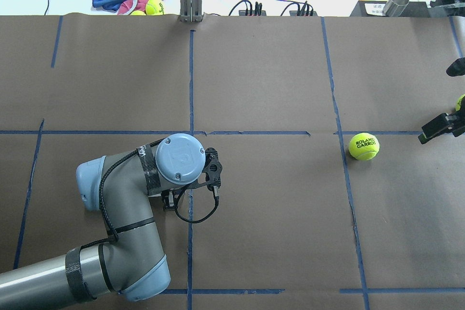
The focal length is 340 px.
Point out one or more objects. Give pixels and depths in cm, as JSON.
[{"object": "yellow tennis ball", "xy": [362, 146], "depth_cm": 82.3}, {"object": "yellow tennis ball on desk", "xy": [152, 7], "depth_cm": 111.6}, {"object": "blue and pink cloth", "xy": [123, 6], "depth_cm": 116.6}, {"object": "aluminium frame post", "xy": [191, 10], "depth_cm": 99.2}]
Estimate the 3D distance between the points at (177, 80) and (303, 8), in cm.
52.6
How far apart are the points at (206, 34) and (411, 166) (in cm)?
67.8
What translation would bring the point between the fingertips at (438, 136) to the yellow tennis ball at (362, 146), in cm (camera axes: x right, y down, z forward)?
-15.4, 2.0, 4.5
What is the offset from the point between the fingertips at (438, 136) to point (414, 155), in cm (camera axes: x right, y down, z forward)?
0.9, 4.1, 10.1
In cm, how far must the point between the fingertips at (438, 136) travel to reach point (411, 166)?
10.9
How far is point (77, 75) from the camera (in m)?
0.96
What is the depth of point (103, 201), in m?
0.50
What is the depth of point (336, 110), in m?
0.93
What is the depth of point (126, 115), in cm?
91.4
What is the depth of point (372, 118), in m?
0.91
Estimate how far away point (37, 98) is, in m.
0.93
